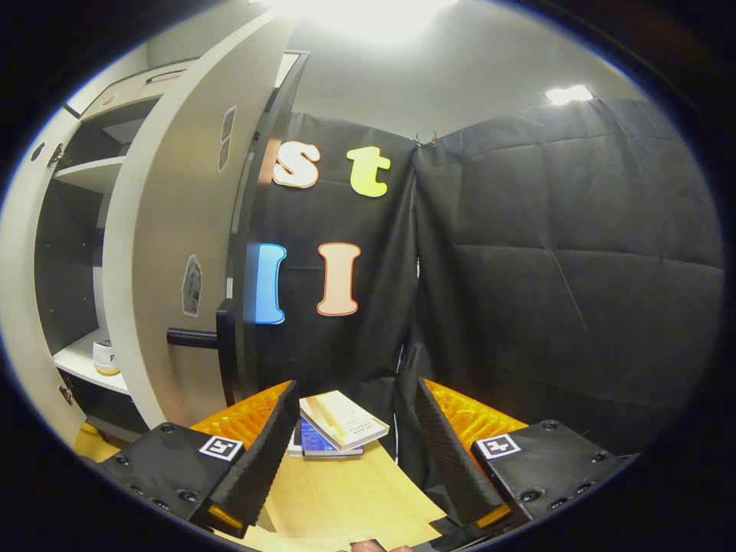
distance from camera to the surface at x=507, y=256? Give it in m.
about 0.584 metres

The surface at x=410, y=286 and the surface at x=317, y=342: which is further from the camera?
the surface at x=410, y=286

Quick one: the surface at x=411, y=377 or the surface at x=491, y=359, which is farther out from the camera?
the surface at x=411, y=377

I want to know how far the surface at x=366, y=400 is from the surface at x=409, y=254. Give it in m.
about 0.757 metres

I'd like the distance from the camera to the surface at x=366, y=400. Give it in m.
about 0.955 metres

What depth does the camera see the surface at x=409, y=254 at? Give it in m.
about 1.009 metres

